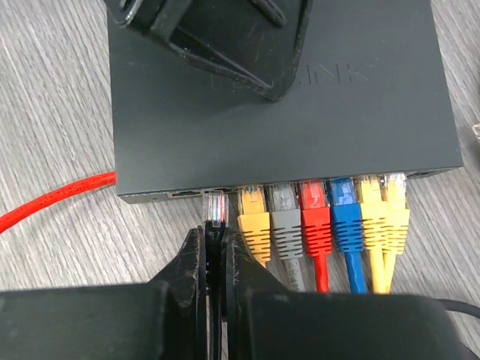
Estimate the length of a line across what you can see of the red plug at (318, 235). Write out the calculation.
True span ~ 1.2 cm
Opposite edges: (304, 237), (330, 235)
Span in the image = sqrt((330 - 304)**2 + (237 - 235)**2) = 26 px
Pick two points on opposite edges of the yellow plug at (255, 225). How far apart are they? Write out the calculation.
True span ~ 1.3 cm
Opposite edges: (240, 226), (269, 225)
Span in the image = sqrt((269 - 240)**2 + (226 - 225)**2) = 29 px
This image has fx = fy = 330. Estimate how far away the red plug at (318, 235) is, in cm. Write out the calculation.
Depth = focal length * true span / span in the image = 330 * 1.2 / 26 = 15.2 cm
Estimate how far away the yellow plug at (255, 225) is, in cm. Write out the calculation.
Depth = focal length * true span / span in the image = 330 * 1.3 / 29 = 14.8 cm
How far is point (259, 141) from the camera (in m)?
0.147
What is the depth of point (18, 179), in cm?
16.7
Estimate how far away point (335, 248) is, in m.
0.169
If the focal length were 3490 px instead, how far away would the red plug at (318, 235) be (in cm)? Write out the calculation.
Depth = focal length * true span / span in the image = 3490 * 1.2 / 26 = 161.1 cm
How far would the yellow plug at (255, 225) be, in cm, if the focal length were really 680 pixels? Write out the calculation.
Depth = focal length * true span / span in the image = 680 * 1.3 / 29 = 30.5 cm
